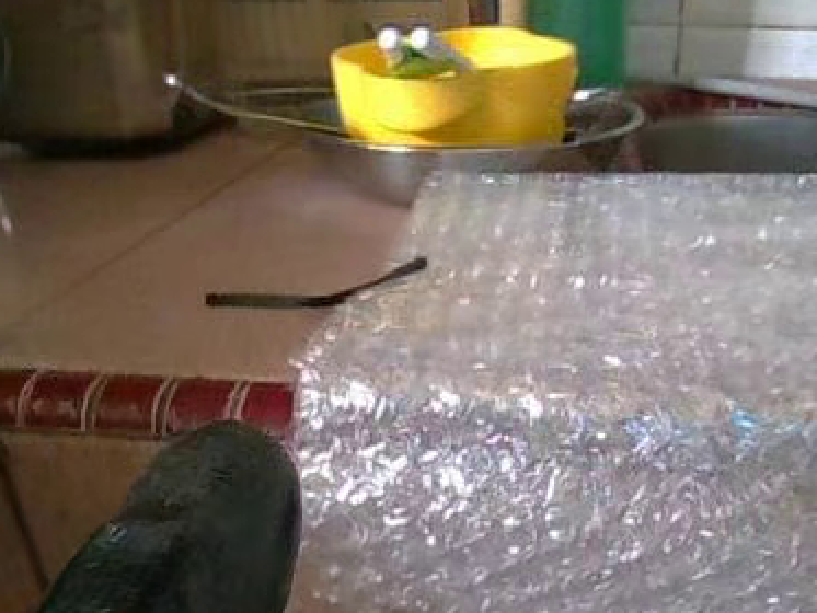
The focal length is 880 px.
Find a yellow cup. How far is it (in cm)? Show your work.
Pixel: (509, 103)
Endpoints: (336, 86), (572, 86)
Size in pixels = 572 - 336 = 236 px
True size ≈ 10.2 cm
Depth = focal length * true size / size in pixels = 880 * 10.2 / 236 = 38.0 cm
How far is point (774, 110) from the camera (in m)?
0.642
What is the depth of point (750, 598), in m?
0.208
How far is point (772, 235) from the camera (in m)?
0.289
